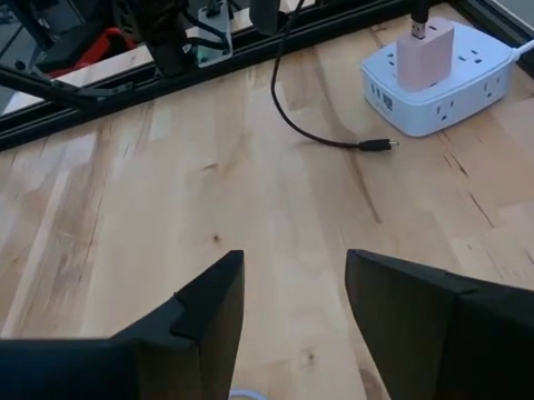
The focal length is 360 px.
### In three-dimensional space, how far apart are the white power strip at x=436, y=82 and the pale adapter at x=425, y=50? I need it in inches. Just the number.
1.4

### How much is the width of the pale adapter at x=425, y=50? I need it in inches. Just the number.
1.8

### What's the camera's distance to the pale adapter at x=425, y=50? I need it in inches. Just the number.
11.3

